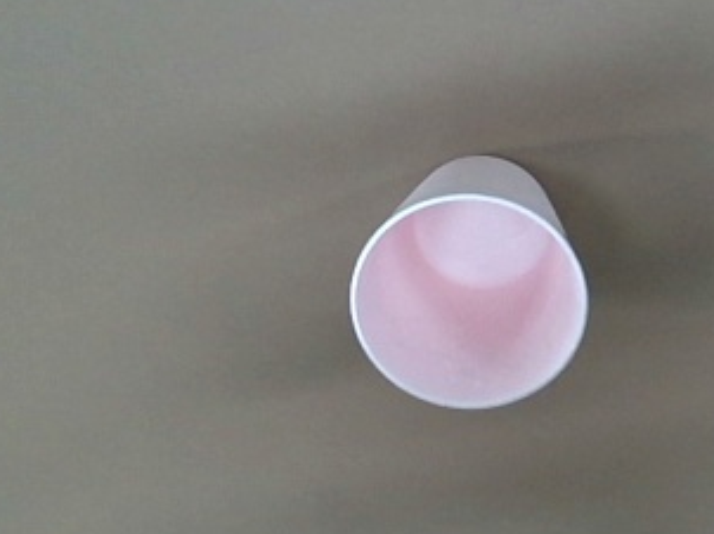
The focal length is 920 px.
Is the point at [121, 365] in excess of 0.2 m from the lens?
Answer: yes
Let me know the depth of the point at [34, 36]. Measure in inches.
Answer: 14.6 in
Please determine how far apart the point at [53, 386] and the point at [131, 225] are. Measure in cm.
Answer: 8.9 cm
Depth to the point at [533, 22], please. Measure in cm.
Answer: 33.4 cm
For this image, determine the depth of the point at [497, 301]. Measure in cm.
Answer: 35.8 cm
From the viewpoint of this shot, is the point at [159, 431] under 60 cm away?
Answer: yes
